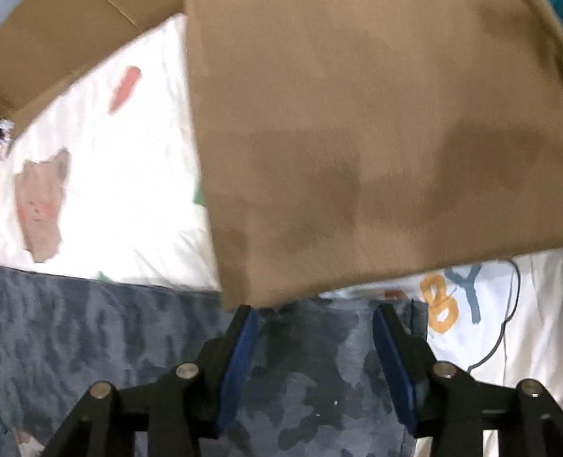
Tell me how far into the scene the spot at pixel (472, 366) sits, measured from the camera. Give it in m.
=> I'd say 0.198 metres.
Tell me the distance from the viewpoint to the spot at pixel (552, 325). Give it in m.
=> Looks like 0.183 metres.
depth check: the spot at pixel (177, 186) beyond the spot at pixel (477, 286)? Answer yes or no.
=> Yes.
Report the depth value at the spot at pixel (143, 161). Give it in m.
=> Estimated at 0.327 metres.
